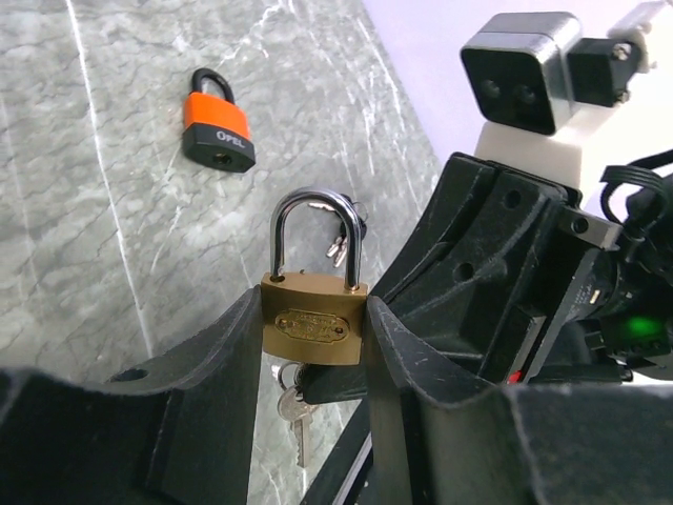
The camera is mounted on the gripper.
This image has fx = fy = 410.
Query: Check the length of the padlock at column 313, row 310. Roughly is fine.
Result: 63 millimetres
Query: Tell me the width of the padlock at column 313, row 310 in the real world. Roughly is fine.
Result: 31 millimetres
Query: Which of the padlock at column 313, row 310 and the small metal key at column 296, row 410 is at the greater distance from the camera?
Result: the small metal key
